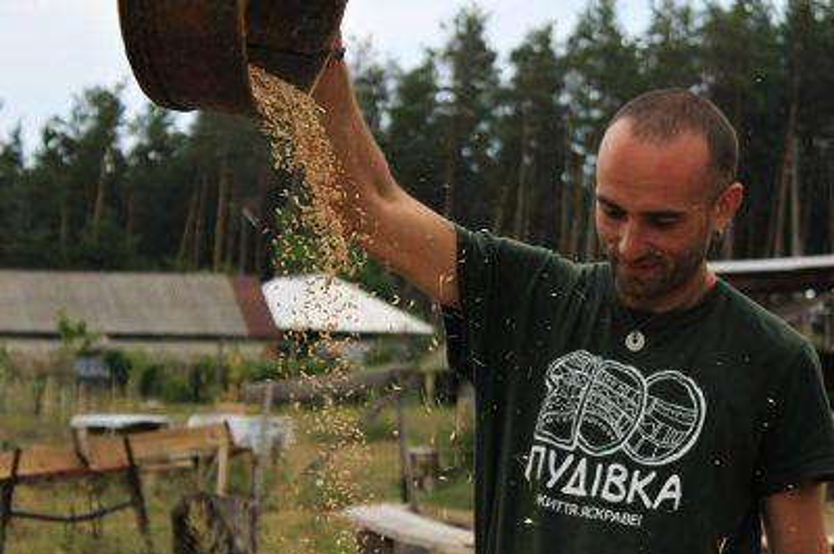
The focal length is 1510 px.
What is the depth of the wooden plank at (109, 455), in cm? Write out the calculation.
Edges: (86, 454), (126, 454)
Physical size ≈ 24.5 cm
Size in the image = 126 − 86 = 40 px
Depth = focal length × physical size ÷ size in the image = 1510 × 24.5 ÷ 40 = 924.9 cm
